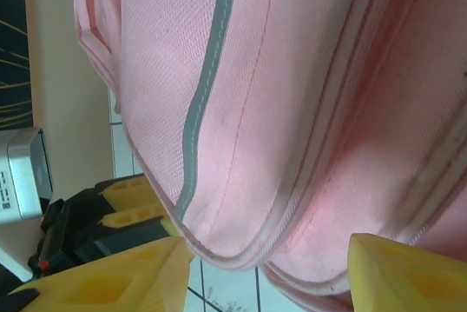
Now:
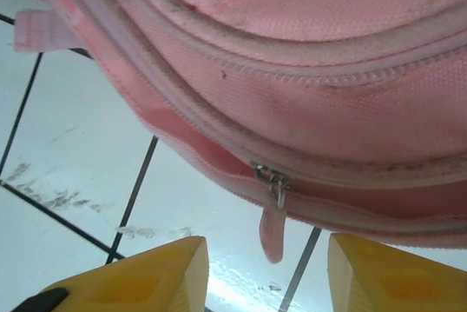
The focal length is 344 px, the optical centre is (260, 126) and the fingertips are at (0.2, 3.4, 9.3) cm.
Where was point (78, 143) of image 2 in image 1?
[226, 270]
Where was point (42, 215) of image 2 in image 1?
out of view
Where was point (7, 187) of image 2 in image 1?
[208, 303]
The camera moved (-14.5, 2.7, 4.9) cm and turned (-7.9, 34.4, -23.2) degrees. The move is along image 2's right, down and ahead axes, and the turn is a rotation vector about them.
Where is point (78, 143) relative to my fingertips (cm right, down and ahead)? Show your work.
Match in image 1: (226, 270)
Lens distortion: small
Without the rotation = (226, 270) rotated by (7.9, -34.4, 23.2) degrees = (-84, 174)
Disparity in x = -84 − 78 = -162 px
Pixels from centre = -84 − 260 = -344 px
Depth = (focal length × move right − pixels from centre × move ahead) ÷ disparity = (344 × (-14.5) − (-344) × 4.9) ÷ (-162) = (-4988 − (-1685.6)) ÷ (-162) = -3302.4 ÷ (-162) = 20.4 cm
Right of the camera = (x − centre x) × depth ÷ focal length = (78 − 260) × 20.4 ÷ 344 = -10.8 cm
Down from the camera = (y − centre y) × depth ÷ focal length = (143 − 126) × 20.4 ÷ 344 = 1.0 cm
From the fingertips = (right, down, depth) − fingertips = (-10.8, 1.0, 20.4) − (0.2, 3.4, 9.3) = (-11.0, -2.4, 11.1) cm
Between the fingers? no
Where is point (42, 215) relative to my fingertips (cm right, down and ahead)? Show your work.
Match in image 1: out of view, so can't triangulate
Depth ≈ 21.1 cm
Right of the camera = (x − centre x) × depth ÷ focal length = (42 − 260) × 21.1 ÷ 344 = -13.4 cm
Down from the camera = (y − centre y) × depth ÷ focal length = (215 − 126) × 21.1 ÷ 344 = 5.5 cm
From the fingertips = (right, down, depth) − fingertips = (-13.4, 5.5, 21.1) − (0.2, 3.4, 9.3) = (-13.6, 2.1, 11.8) cm
Between the fingers? no
